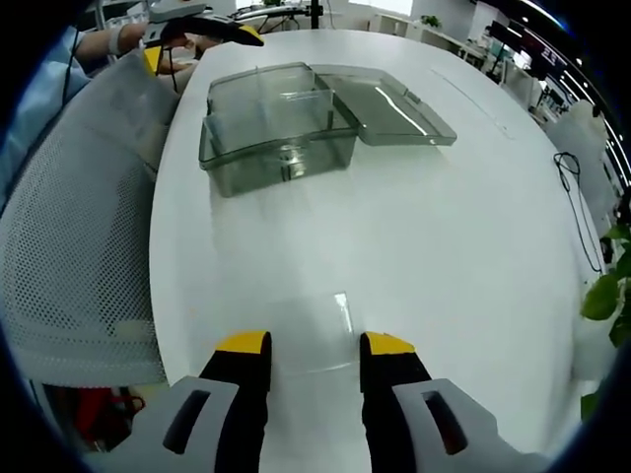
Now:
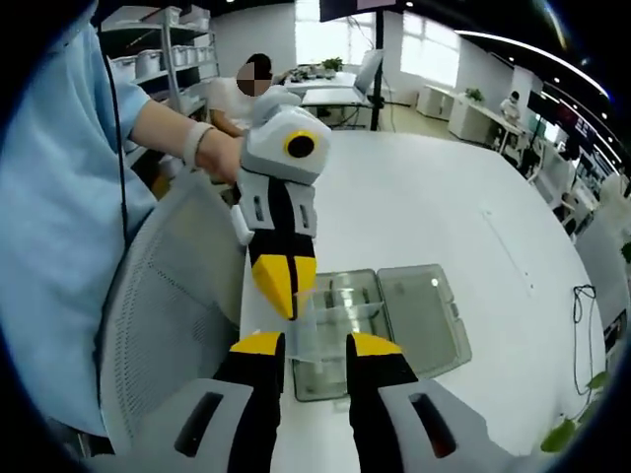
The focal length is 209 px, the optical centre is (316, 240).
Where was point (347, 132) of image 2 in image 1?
[284, 32]
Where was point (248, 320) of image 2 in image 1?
[170, 150]
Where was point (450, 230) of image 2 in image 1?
[396, 70]
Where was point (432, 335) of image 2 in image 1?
[394, 111]
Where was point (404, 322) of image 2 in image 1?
[351, 97]
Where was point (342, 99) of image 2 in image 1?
[278, 9]
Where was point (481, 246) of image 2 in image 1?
[436, 85]
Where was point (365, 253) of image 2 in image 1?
hidden
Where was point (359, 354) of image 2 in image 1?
on the gripper
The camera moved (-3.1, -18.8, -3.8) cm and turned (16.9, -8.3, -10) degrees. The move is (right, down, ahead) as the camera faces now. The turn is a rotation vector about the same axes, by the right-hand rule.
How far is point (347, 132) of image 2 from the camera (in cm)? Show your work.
Same point in image 1: (284, 32)
Lens distortion: too large to triangulate
Depth: about 70.1 cm
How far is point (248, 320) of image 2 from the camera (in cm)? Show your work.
Same point in image 1: (170, 150)
Lens distortion: too large to triangulate
Depth: about 27.5 cm
